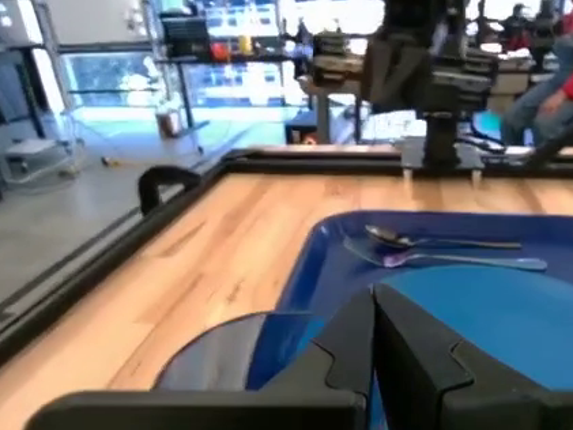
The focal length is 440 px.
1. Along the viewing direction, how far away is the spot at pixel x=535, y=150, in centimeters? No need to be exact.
66 centimeters.
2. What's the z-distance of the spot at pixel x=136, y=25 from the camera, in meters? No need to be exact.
4.56 meters.
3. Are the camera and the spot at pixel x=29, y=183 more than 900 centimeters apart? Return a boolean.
False
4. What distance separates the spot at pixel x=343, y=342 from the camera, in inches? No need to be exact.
3 inches.
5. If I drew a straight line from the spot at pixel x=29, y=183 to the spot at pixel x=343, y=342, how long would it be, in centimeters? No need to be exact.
413 centimeters.
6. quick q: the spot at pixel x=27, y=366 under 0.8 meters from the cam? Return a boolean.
True
